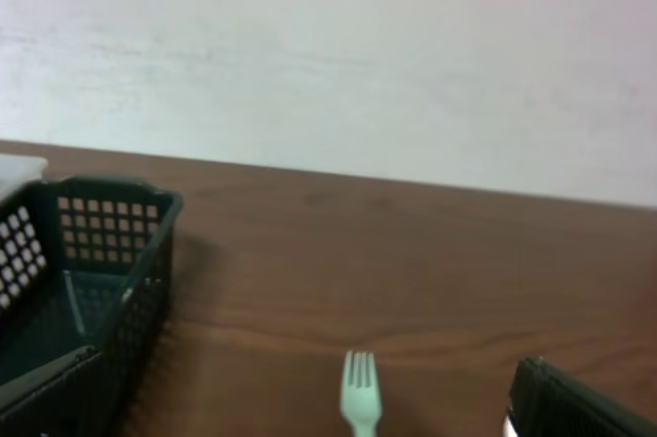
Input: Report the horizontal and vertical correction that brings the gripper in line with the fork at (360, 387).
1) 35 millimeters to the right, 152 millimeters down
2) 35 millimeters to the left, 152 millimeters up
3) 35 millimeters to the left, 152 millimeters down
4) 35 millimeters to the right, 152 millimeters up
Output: 1) 35 millimeters to the right, 152 millimeters down
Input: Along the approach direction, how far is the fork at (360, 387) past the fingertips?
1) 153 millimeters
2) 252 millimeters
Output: 1) 153 millimeters
